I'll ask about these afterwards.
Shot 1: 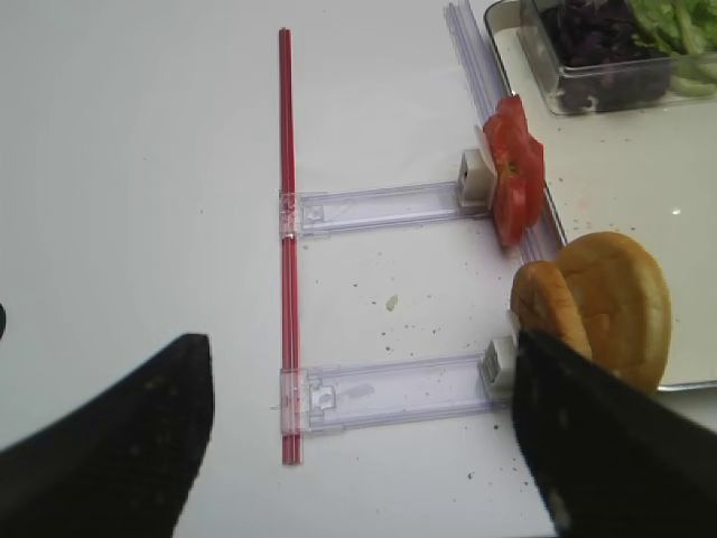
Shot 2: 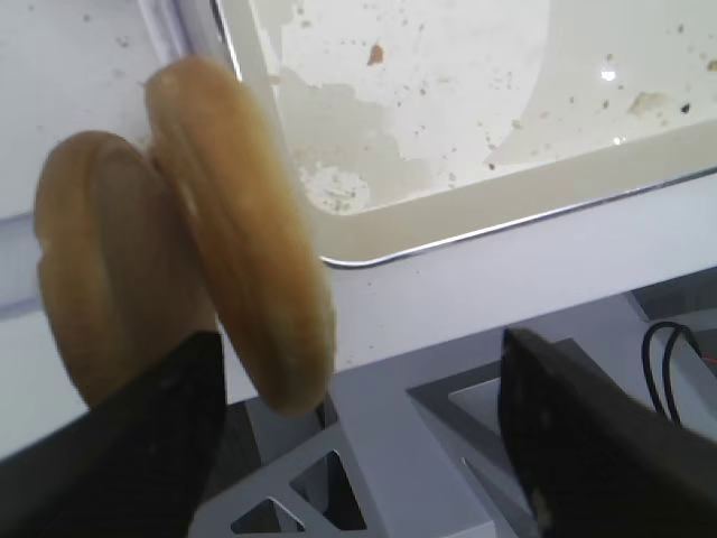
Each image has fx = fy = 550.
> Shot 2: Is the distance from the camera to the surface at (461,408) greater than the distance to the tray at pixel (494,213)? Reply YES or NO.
YES.
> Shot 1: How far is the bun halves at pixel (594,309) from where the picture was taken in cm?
28.6
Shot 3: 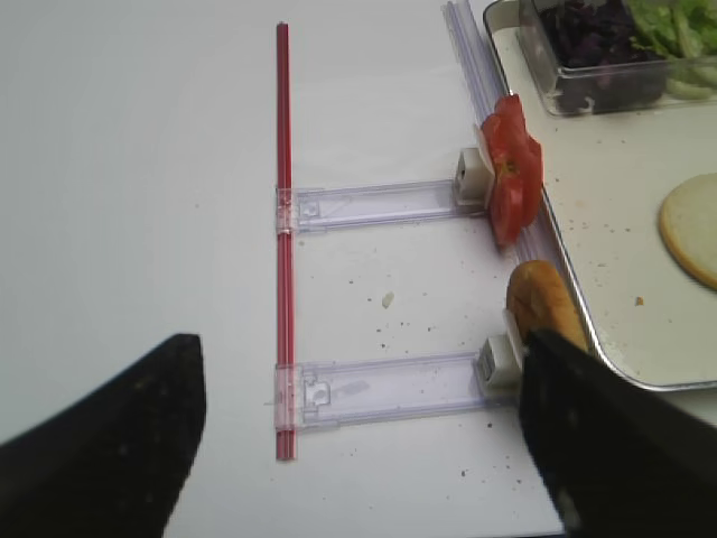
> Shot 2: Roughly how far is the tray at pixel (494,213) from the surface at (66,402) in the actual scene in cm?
18.0
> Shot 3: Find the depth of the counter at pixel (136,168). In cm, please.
43.8
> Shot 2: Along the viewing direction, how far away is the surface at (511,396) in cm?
10.9
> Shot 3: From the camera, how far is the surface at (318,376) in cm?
33.9
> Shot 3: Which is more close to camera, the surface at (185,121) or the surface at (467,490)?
surface at (467,490)
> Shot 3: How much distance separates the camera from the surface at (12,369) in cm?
34.9
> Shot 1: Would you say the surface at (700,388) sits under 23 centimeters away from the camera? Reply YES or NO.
NO.
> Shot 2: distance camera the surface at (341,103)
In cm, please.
19.0
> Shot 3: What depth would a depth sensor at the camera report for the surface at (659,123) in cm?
44.2
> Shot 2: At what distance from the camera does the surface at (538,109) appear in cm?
20.5
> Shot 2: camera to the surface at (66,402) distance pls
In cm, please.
21.7
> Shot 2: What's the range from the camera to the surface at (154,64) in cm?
17.7
